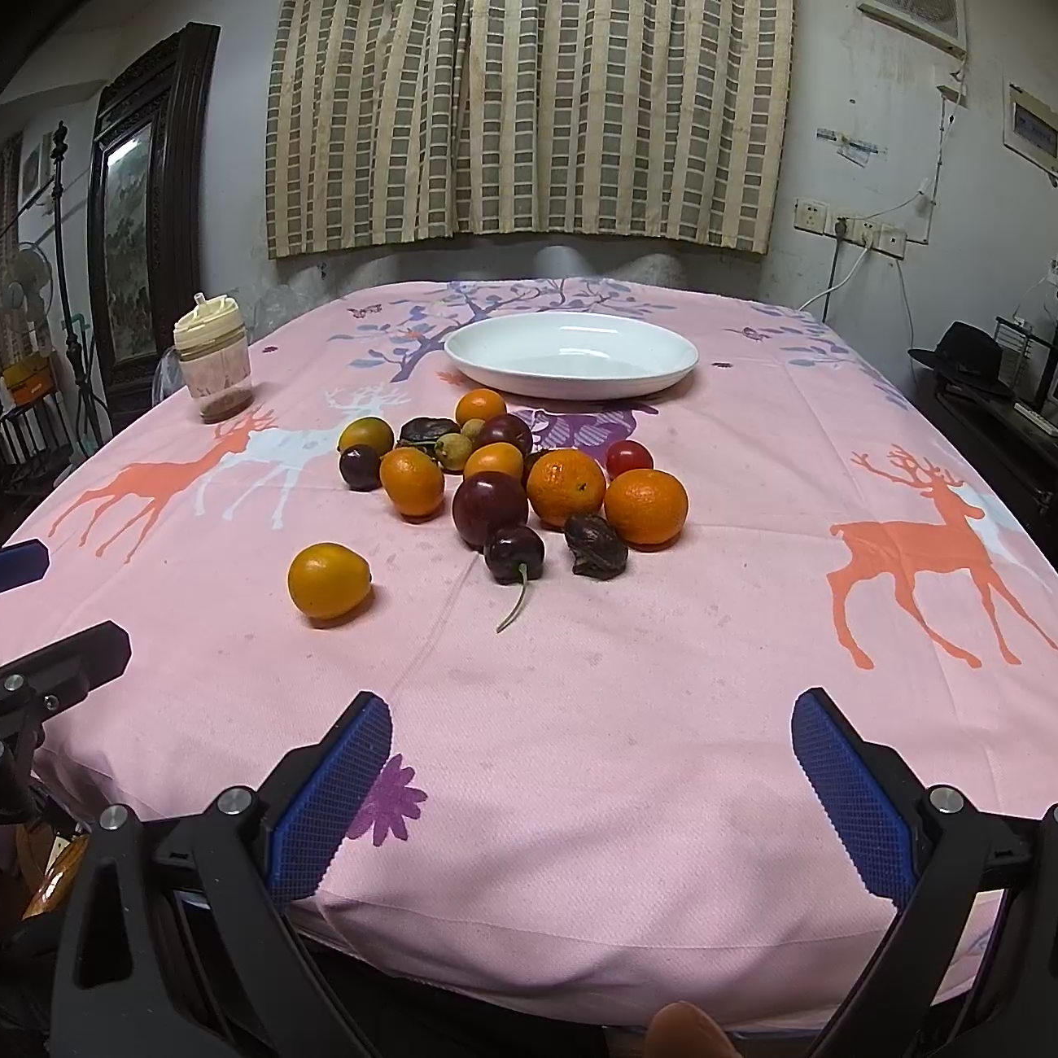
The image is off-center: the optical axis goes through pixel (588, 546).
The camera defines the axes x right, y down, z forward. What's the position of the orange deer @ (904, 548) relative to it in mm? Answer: (200, -4, 278)
